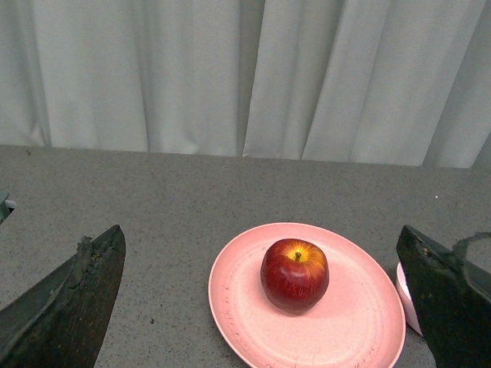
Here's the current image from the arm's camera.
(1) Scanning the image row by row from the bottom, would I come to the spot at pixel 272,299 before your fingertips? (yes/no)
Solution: yes
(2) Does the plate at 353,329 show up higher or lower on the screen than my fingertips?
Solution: lower
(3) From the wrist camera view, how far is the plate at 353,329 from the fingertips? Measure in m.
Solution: 0.346 meters
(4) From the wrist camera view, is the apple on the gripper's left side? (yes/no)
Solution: no
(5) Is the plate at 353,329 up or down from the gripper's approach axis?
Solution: down
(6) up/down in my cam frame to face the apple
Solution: down
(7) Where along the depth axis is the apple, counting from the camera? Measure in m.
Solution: 0.356 meters
